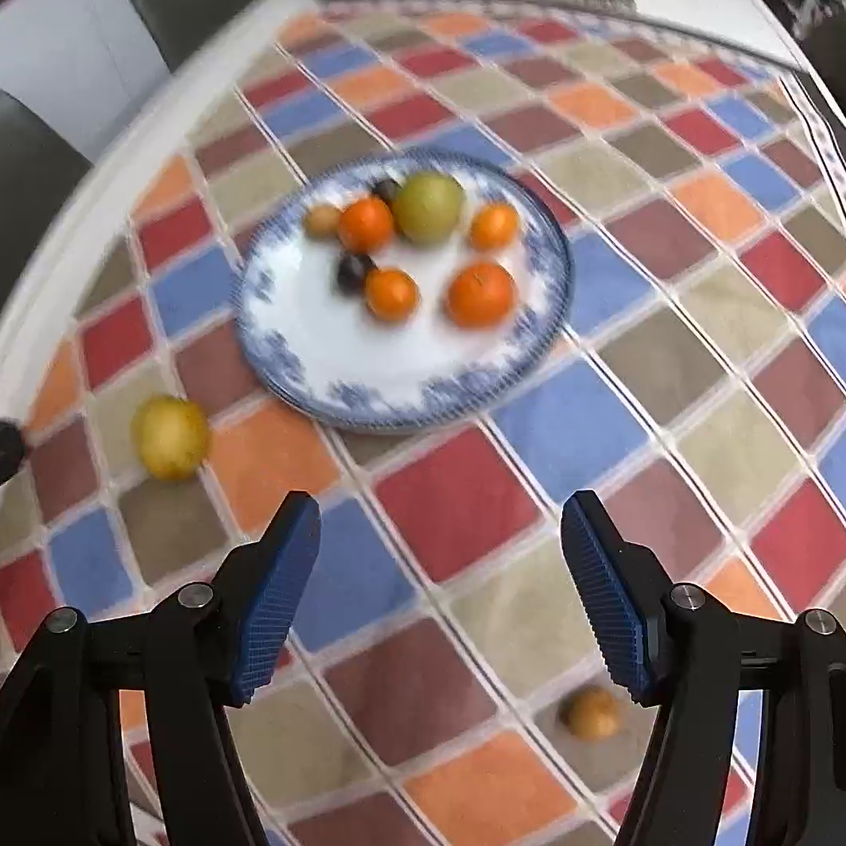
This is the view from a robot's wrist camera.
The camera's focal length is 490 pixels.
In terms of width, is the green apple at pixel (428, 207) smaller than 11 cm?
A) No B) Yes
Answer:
B
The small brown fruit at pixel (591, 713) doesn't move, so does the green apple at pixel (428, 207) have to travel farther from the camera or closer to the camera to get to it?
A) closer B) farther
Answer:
A
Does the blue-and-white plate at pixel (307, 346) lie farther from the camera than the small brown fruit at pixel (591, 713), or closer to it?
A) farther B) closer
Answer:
A
